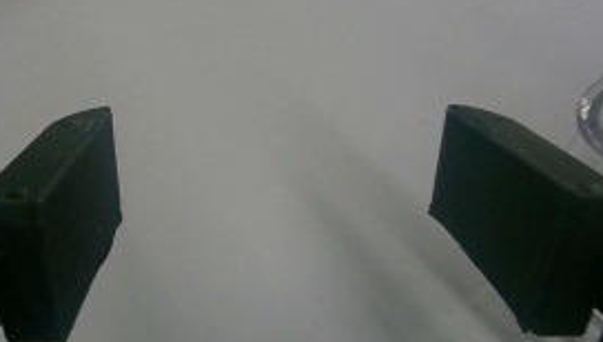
| closer one (the spot at pixel column 331, row 340, the spot at pixel column 127, row 147) | The spot at pixel column 331, row 340 |
| closer one (the spot at pixel column 213, row 54, the spot at pixel column 346, row 334) | The spot at pixel column 346, row 334 |
| closer one (the spot at pixel column 154, row 305, the spot at pixel column 65, row 103) | The spot at pixel column 154, row 305 |
| the spot at pixel column 577, row 109 camera range | 6.7 inches |
